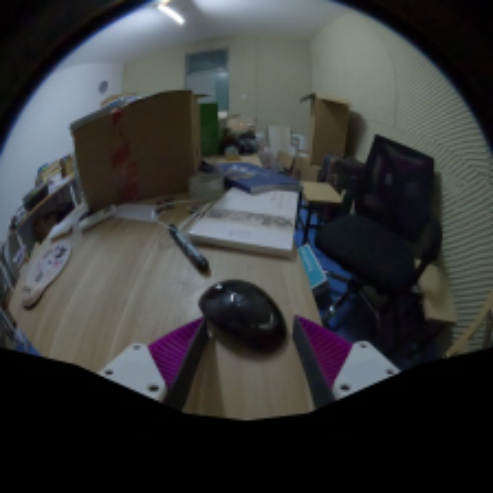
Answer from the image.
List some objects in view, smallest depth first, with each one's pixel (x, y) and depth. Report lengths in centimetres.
1. black computer mouse: [236, 307]; 18.9 cm
2. black pen: [174, 232]; 33.5 cm
3. white book: [265, 221]; 35.9 cm
4. cardboard box: [141, 148]; 42.9 cm
5. white power strip: [108, 212]; 43.1 cm
6. clear plastic container: [203, 185]; 45.4 cm
7. blue book: [247, 177]; 54.1 cm
8. black office chair: [386, 234]; 86.8 cm
9. blue box: [318, 282]; 100.3 cm
10. cardboard box: [329, 117]; 148.6 cm
11. cardboard box: [304, 170]; 209.4 cm
12. cardboard box: [285, 159]; 261.1 cm

